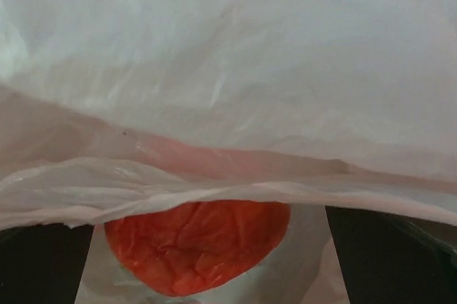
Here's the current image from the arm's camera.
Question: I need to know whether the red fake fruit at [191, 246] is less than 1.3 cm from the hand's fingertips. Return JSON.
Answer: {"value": false}

